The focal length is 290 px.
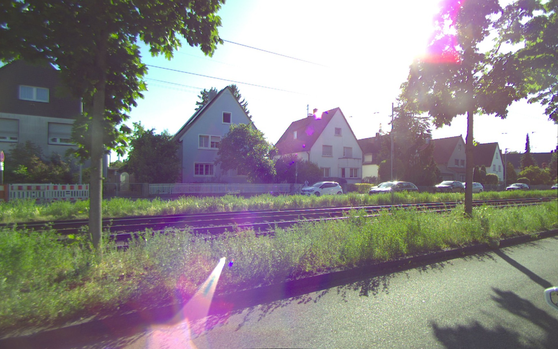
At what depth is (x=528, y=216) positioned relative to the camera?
334 inches

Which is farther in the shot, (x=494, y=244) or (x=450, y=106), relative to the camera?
(x=450, y=106)

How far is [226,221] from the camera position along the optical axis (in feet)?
33.6

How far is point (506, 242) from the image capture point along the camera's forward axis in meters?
6.93

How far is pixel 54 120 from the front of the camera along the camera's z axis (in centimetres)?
2358

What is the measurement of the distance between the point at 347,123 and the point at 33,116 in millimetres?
33715

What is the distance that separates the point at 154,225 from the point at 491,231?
30.8 feet

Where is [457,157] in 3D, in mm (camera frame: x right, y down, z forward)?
(33338, -3481, 54080)

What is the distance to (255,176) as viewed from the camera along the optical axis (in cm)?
2794

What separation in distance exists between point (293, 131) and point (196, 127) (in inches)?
675

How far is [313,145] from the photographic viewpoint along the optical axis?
37.1m

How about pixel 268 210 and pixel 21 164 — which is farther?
pixel 21 164

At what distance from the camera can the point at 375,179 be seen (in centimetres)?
4251

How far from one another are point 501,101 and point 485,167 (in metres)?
65.4

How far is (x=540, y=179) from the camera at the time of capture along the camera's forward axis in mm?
63442

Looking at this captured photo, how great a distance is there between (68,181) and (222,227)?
19.4 metres

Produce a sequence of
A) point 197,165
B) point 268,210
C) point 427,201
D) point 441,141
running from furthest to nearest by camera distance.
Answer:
point 441,141 → point 197,165 → point 427,201 → point 268,210

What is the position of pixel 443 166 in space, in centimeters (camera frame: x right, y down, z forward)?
(2968, -172, 5245)

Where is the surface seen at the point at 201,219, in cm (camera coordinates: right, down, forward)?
(-285, 147, 1023)

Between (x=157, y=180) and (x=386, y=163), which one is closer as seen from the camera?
(x=157, y=180)

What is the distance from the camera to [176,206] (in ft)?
40.0

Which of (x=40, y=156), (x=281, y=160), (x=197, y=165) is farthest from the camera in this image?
(x=197, y=165)

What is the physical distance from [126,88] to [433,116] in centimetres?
901
